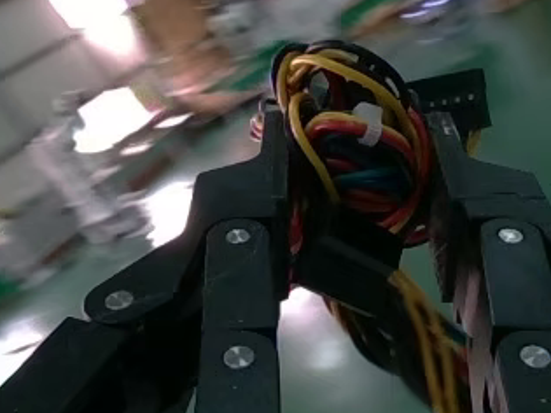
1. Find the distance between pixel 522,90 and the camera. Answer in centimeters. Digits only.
396
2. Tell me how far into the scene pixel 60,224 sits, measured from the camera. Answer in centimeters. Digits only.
667
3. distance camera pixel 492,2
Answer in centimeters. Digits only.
560
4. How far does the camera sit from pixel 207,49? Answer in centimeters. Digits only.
704
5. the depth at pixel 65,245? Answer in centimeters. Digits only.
668
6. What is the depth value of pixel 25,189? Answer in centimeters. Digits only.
684
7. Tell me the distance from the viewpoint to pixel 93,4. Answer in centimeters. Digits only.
751
